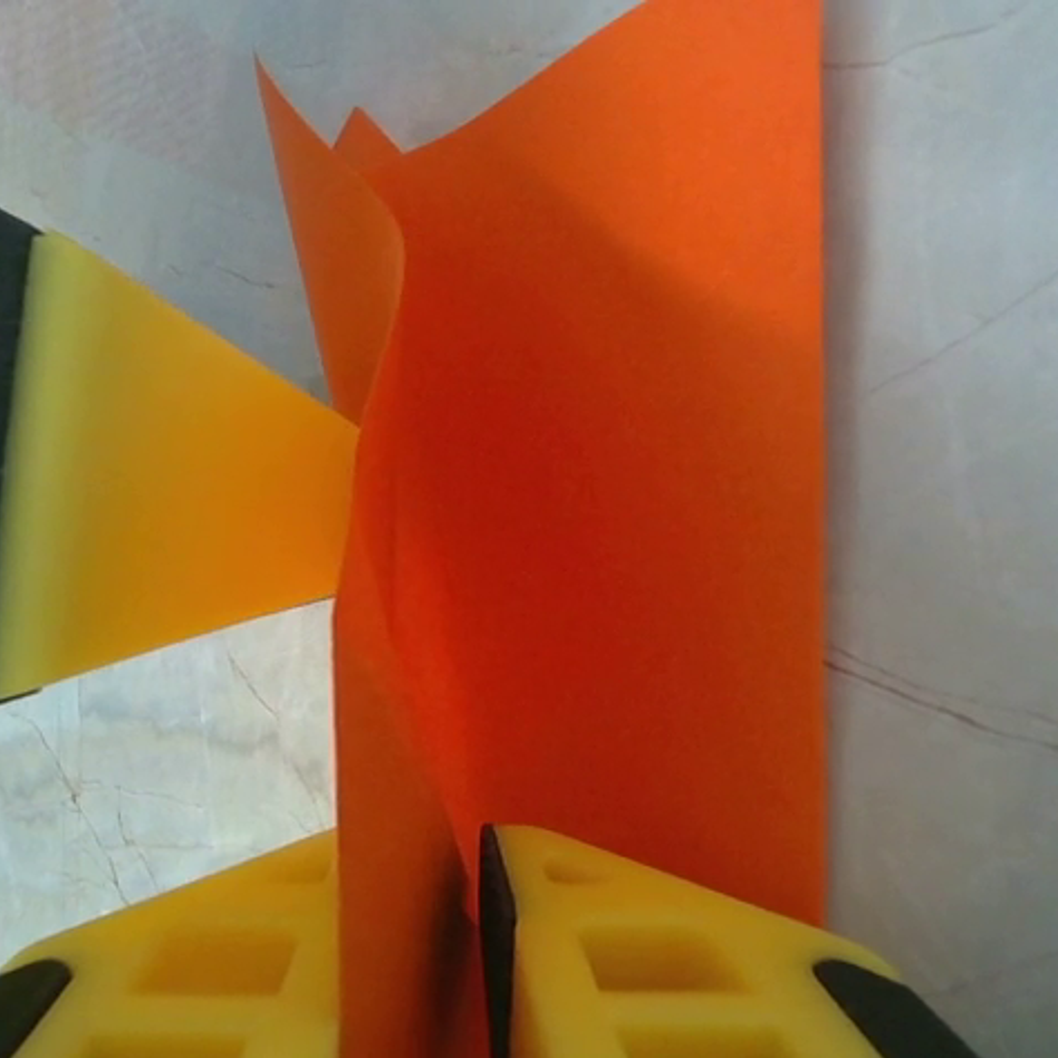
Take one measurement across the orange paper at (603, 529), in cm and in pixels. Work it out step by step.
Real span ≈ 4.4 cm
Endpoints: (346, 551), (822, 512)
Span in the image = √((822 − 346)² + (551 − 512)²) = 478 px
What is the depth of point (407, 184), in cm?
11.7
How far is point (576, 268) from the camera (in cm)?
9.7
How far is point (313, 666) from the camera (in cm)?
12.9
